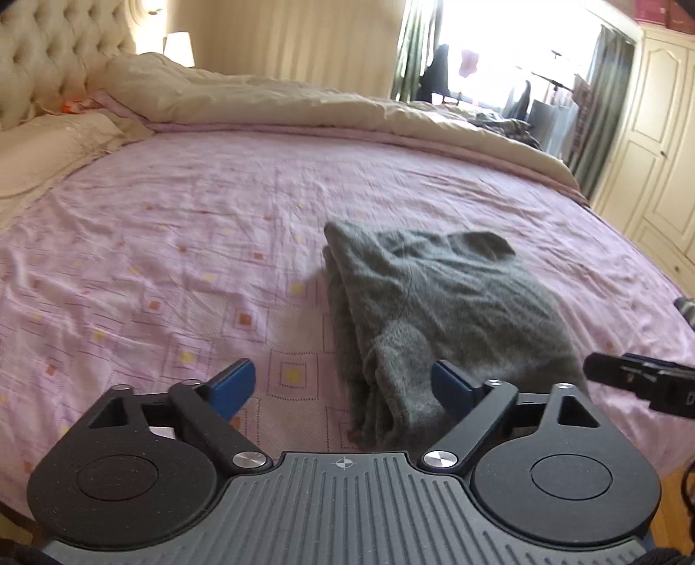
For my depth test, please say which of the point at (567, 97) and the point at (547, 257) is the farther object.
A) the point at (547, 257) B) the point at (567, 97)
B
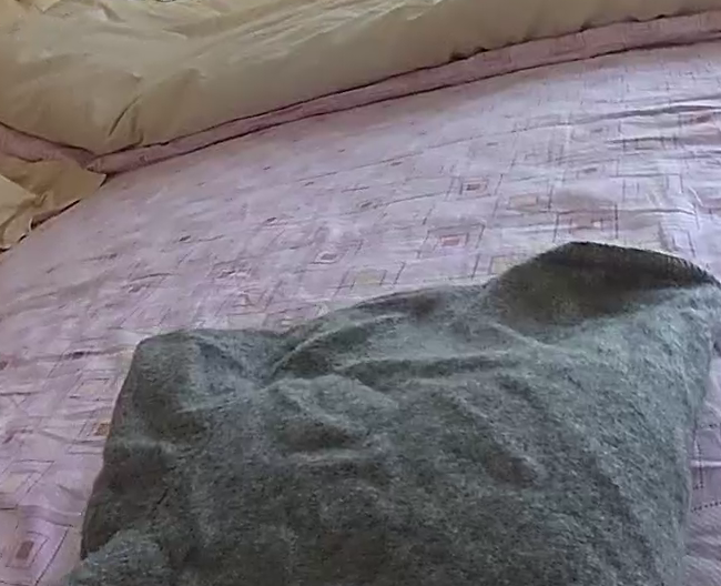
For my depth test, please say which of the point at (272, 228) and the point at (562, 38) is the farther object.
A) the point at (272, 228) B) the point at (562, 38)
B
